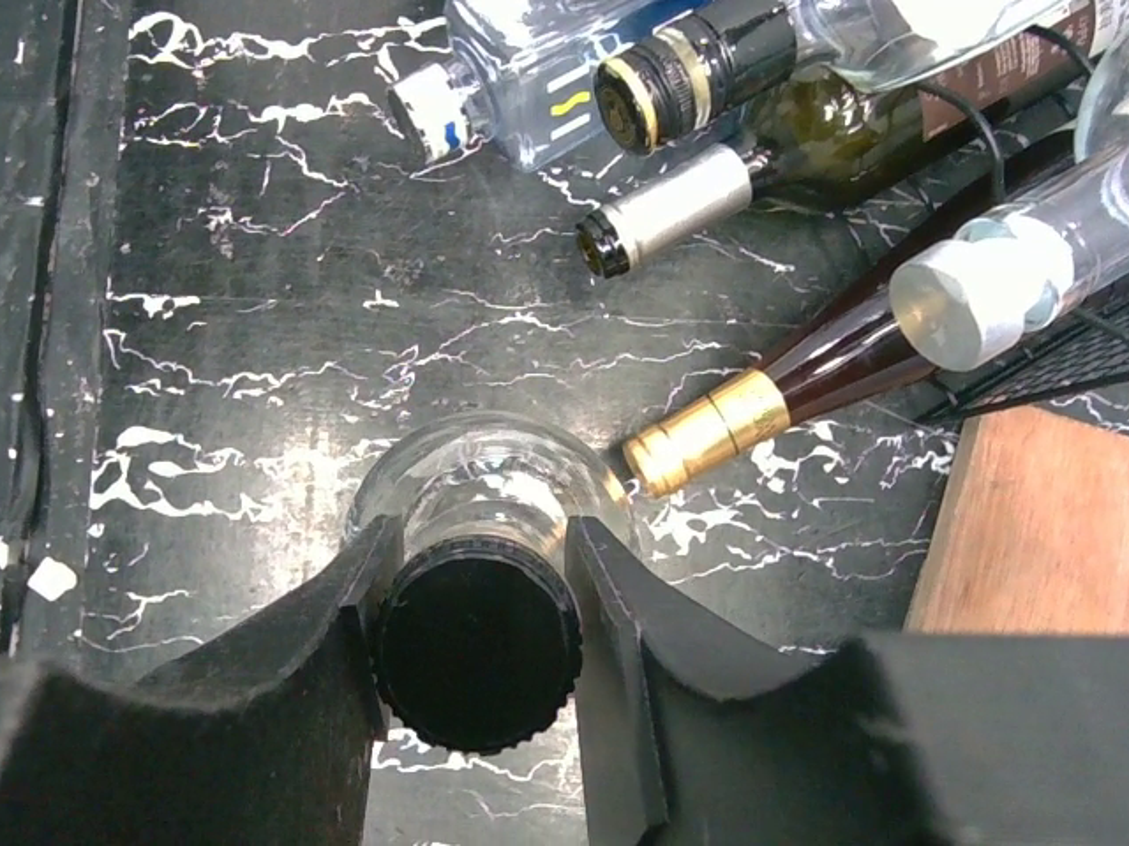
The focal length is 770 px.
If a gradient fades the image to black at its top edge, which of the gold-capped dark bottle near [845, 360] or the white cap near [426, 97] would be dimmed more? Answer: The white cap.
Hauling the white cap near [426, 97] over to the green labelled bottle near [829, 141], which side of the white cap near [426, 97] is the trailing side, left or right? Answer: Left.
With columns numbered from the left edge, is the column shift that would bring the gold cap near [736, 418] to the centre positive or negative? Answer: Negative.
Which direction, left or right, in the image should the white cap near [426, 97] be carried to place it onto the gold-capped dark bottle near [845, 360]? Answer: Right.
